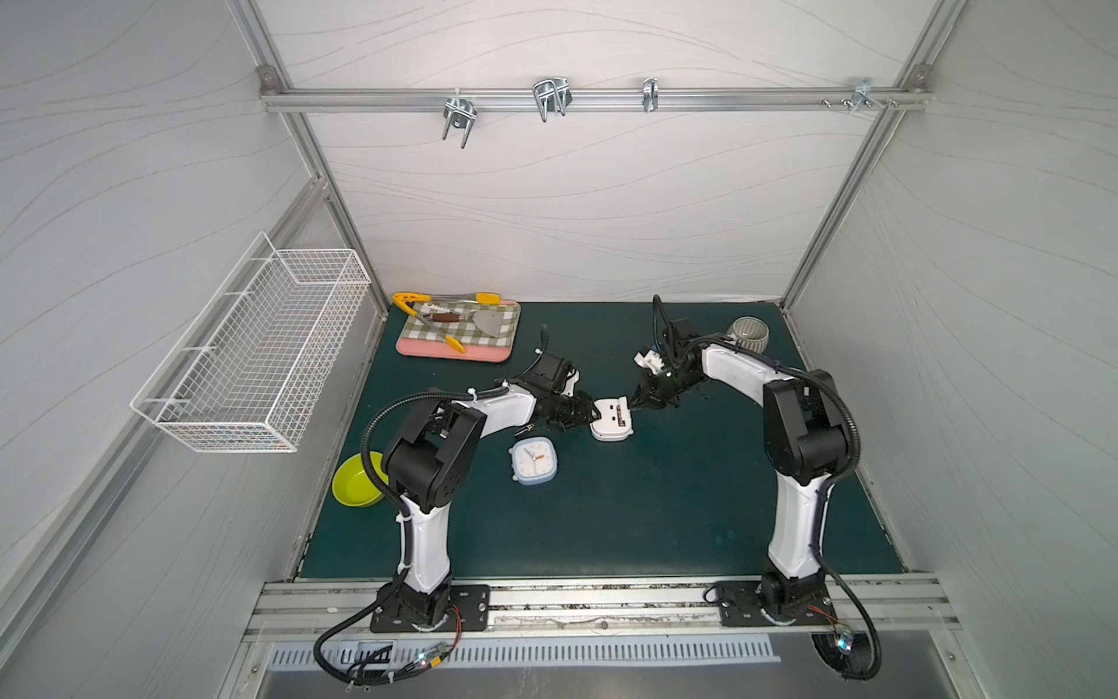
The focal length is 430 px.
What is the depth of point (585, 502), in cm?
88.9
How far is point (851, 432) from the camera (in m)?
0.49
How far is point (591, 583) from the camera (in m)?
0.78
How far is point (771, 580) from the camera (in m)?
0.67
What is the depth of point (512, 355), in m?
1.12
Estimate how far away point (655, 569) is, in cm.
79.5
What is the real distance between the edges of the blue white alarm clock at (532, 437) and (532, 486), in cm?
10.2
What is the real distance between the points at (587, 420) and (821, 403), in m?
0.43
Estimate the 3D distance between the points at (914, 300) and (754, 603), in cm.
64.5
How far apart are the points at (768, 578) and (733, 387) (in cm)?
30.7
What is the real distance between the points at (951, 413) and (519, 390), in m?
0.76
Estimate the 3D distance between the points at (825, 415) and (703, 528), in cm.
39.6
